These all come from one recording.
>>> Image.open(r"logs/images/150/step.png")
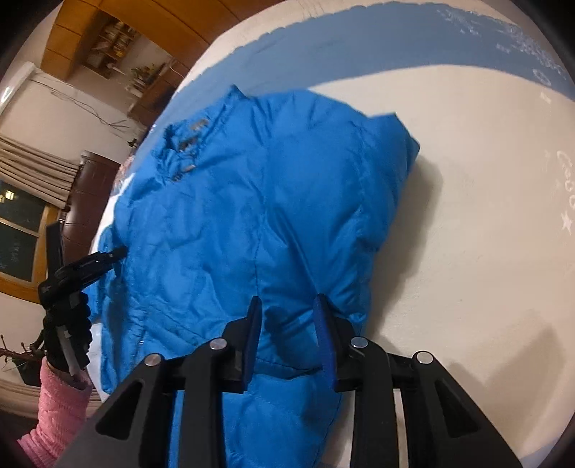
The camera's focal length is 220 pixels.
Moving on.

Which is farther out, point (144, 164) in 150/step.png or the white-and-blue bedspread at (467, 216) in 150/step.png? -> I think point (144, 164) in 150/step.png.
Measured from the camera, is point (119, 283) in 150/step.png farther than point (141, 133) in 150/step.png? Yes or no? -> no
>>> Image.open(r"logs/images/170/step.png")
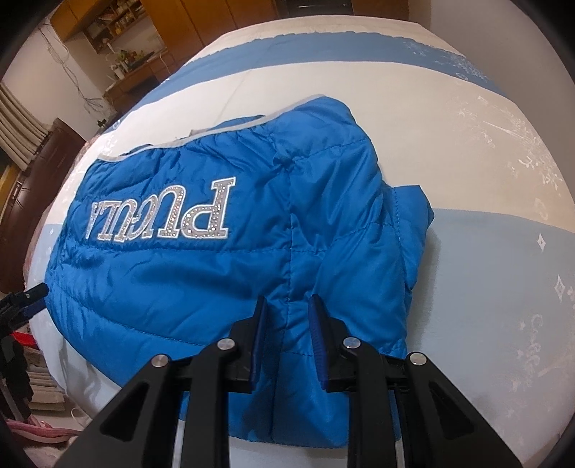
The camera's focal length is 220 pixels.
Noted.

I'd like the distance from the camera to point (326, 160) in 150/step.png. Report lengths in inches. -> The camera is 4.6 inches from point (326, 160) in 150/step.png.
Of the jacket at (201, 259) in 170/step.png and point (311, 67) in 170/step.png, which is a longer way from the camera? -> Point (311, 67) in 170/step.png, by depth.
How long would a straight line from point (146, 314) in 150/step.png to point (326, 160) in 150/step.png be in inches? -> I get 9.5 inches.
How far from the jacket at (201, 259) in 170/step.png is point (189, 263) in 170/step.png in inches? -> The distance is about 0.4 inches.
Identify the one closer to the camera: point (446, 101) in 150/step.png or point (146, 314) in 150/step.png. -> I'd say point (446, 101) in 150/step.png.
